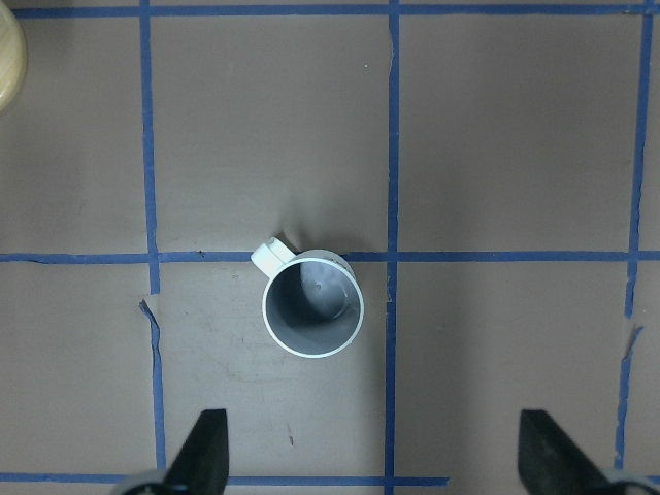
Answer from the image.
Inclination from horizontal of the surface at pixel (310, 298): 3 degrees
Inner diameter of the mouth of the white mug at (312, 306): 3.2 inches
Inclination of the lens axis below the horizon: 82 degrees
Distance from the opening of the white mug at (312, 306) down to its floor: 3.9 inches
